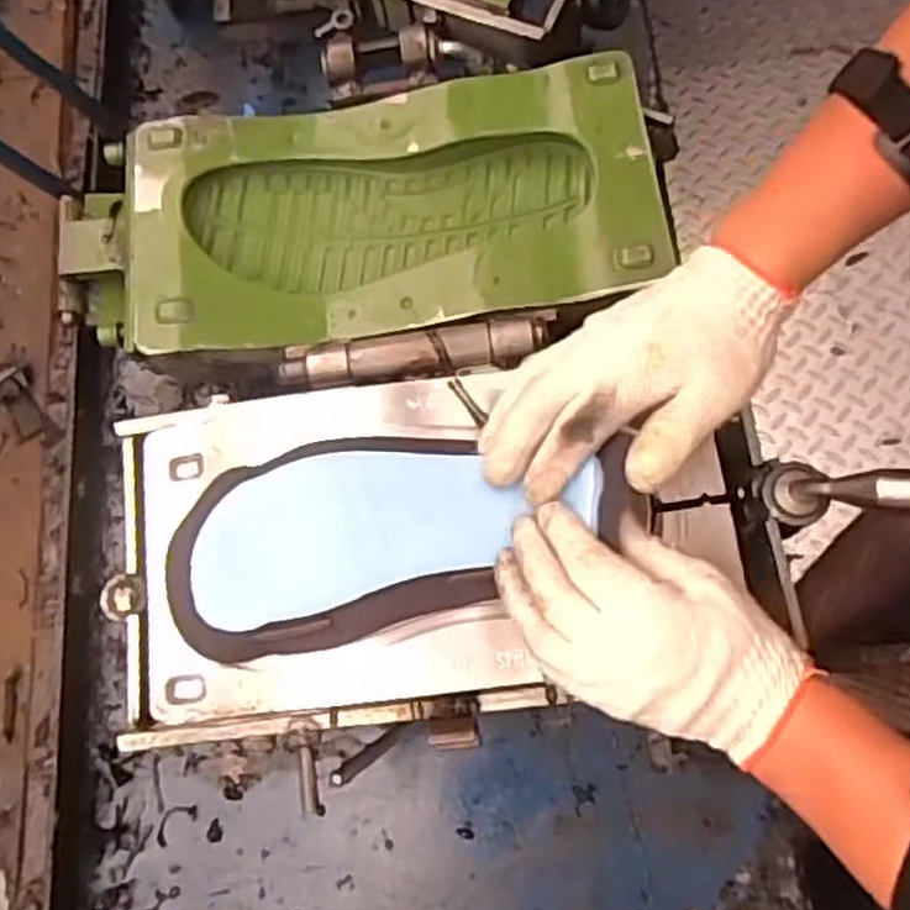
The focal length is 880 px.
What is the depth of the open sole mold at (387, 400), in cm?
52.6
